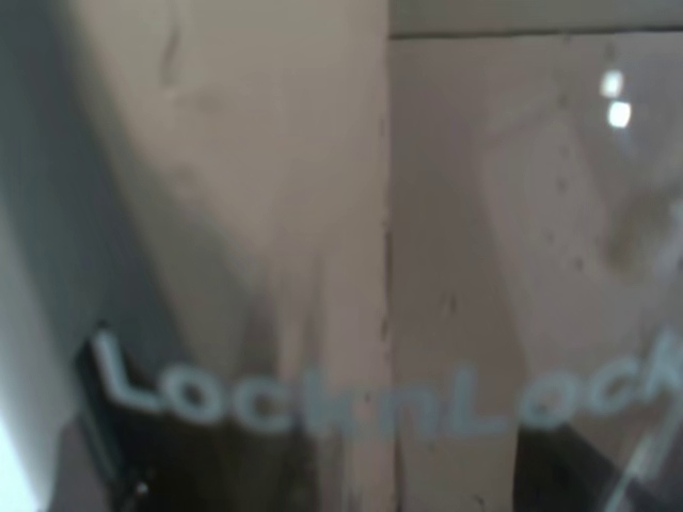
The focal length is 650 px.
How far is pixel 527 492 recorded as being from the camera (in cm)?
11.2

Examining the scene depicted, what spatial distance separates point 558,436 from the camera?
10.6 cm

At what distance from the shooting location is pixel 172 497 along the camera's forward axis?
0.095 metres

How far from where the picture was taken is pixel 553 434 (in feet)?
0.348

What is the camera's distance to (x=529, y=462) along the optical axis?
4.36 inches

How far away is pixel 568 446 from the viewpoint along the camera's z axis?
10.1cm
